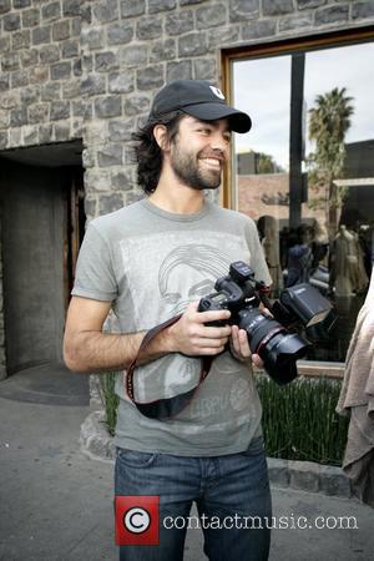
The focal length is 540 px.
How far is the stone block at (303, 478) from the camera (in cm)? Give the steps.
Opposite edges: (289, 476), (319, 477)
Actual size ≈ 19.9 cm
Size in the image = sqrt((319 - 289)^2 + (477 - 476)^2) = 30 px
Distance = focal length * actual size / size in the image = 540 * 19.9 / 30 = 358.2 cm
